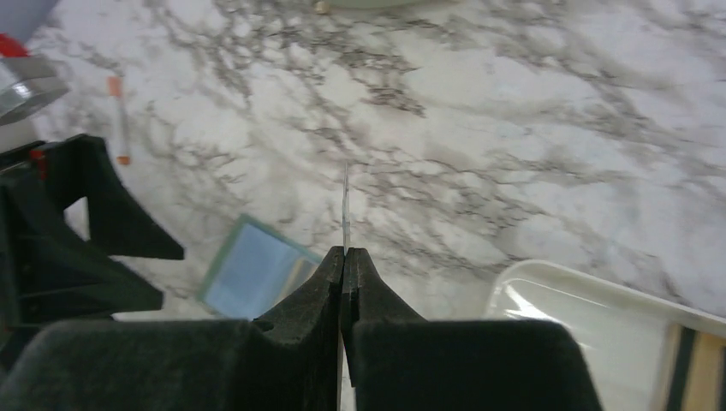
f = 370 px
Of the white tray at (556, 300) and the thin card at (345, 201), the camera is farther from the thin card.
Along the camera's viewing axis, the spot at pixel (76, 280) is 237 mm out.
The spot at pixel (350, 80) sits 410 mm from the camera.
Measured point to point, the white tray at (556, 300) and the thin card at (345, 201) are 217 mm apart.
Measured from the camera, the spot at pixel (300, 238) is 386 mm away.
As far as I can tell, the spot at pixel (634, 247) is 322 mm from the camera.
